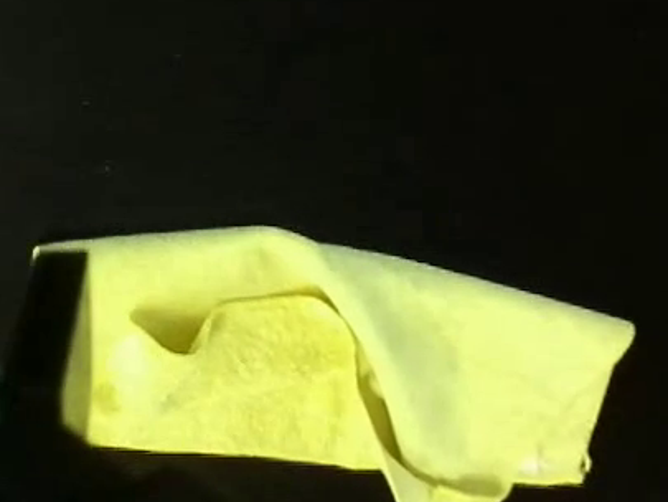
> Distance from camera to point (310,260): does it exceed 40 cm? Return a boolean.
true
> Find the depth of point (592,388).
77.7 cm
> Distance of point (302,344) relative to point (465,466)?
13.2 cm
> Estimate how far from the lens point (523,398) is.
76.8 cm
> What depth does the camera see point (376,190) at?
69.9 cm
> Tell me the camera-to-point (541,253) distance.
74.6 cm
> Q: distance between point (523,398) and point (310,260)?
17.0 cm
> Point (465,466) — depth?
77.3 cm
